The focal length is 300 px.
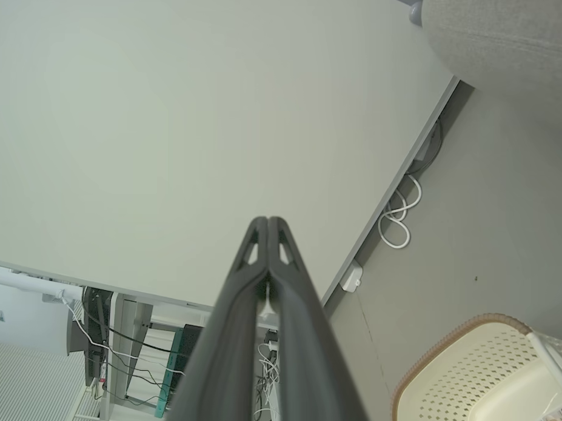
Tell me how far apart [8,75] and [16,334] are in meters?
0.965

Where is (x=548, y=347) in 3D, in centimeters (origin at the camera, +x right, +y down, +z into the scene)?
(27.5, 14.1, 30.0)

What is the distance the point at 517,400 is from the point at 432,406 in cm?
12.3

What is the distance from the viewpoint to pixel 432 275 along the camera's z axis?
0.685m

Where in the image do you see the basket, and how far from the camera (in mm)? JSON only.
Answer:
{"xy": [491, 370], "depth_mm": 445}

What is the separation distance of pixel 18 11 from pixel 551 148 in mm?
1005

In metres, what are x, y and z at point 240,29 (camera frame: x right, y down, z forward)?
(-0.082, -0.362, 0.583)

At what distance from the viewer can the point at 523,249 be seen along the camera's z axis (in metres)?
0.506

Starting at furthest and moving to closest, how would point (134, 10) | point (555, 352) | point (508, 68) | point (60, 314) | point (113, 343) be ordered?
point (113, 343)
point (60, 314)
point (134, 10)
point (555, 352)
point (508, 68)

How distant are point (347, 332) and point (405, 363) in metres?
0.284

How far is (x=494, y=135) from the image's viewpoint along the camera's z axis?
62.0cm

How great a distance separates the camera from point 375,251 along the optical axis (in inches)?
36.41

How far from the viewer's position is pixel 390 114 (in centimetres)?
70.0

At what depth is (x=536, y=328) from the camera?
1.488 ft

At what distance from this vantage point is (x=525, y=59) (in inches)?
8.85

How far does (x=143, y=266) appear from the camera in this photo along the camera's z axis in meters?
0.879

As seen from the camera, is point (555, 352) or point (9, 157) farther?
point (9, 157)
